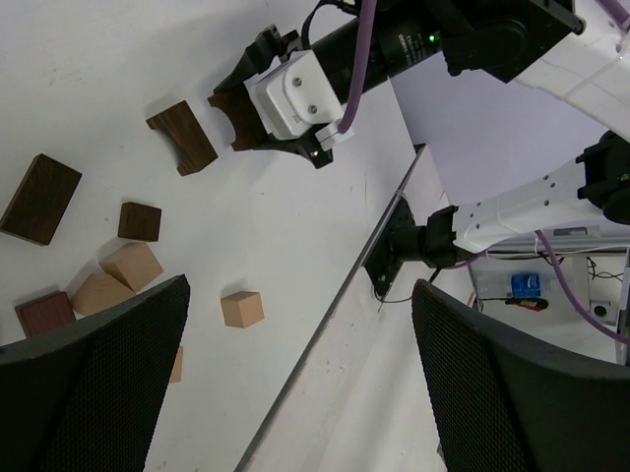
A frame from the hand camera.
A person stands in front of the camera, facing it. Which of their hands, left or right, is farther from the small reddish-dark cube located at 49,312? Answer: Left.
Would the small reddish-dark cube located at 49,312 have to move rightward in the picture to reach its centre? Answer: Yes.
